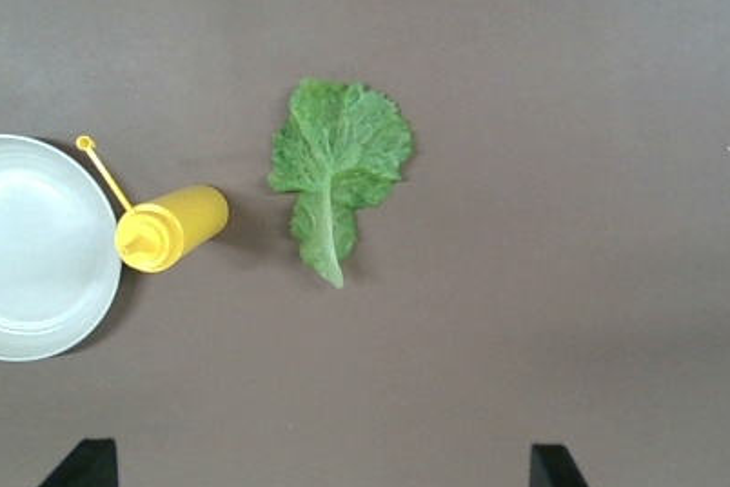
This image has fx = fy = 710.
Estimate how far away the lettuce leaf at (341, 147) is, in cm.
60.3
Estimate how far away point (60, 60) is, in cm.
60.6
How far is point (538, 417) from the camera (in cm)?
63.0
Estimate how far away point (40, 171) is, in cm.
60.9
